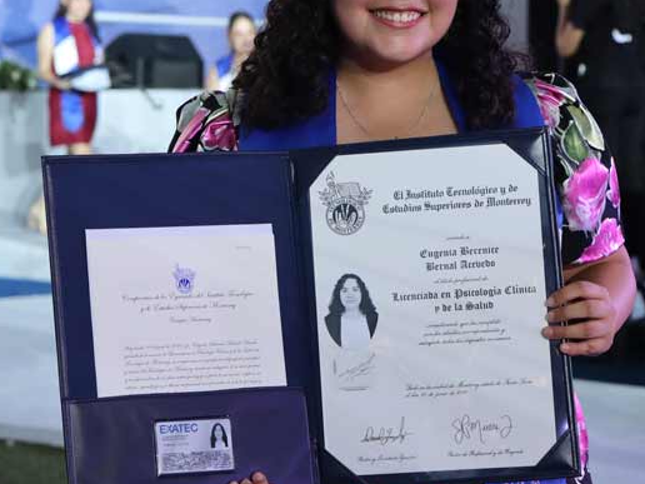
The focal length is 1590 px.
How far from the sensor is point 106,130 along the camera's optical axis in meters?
12.5

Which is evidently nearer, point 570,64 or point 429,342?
point 429,342

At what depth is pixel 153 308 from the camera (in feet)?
5.53

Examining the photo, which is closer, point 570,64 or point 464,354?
point 464,354

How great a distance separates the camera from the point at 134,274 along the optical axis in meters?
1.68

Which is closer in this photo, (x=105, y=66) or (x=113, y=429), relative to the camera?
(x=113, y=429)

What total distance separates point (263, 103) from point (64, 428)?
499 mm

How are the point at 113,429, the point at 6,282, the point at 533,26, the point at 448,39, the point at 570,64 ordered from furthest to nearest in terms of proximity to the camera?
the point at 533,26, the point at 6,282, the point at 570,64, the point at 448,39, the point at 113,429

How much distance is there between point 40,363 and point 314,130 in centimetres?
528

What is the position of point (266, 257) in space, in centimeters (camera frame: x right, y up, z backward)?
(-6, -2, -169)

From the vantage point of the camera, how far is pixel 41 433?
5.57m

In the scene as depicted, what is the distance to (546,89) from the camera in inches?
78.7

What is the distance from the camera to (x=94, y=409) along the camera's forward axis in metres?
1.67

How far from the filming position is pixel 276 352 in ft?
5.57

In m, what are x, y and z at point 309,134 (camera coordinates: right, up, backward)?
(-0.02, 0.13, -1.93)

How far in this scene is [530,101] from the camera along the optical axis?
1.94 m

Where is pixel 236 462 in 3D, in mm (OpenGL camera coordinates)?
(-91, -232, -1684)

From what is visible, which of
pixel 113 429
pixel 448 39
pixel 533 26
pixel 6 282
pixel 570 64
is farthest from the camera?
pixel 533 26

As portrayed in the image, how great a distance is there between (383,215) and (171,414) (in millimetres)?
307

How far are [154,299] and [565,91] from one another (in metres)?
0.63

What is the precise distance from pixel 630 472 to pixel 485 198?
364cm

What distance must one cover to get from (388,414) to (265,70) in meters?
0.50

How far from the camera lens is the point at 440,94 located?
1.98 meters
